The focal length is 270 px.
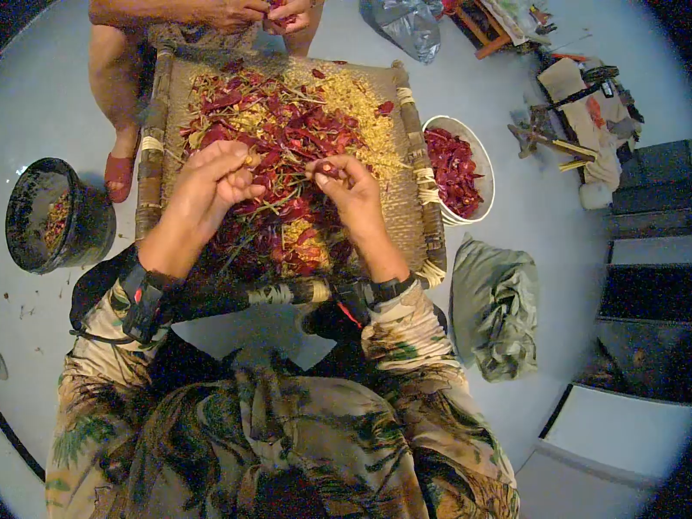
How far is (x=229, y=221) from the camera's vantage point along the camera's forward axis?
38.0 cm

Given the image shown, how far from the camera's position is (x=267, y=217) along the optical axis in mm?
445

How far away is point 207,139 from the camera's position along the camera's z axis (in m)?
0.392

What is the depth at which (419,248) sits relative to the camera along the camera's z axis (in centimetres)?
54.9

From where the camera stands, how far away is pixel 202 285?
0.872ft

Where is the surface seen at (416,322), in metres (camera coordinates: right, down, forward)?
(0.097, 0.085, 0.346)

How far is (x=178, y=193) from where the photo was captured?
21.7 cm

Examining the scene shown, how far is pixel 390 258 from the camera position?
1.101 ft

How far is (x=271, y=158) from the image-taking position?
1.386ft

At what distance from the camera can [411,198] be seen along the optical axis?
1.852ft
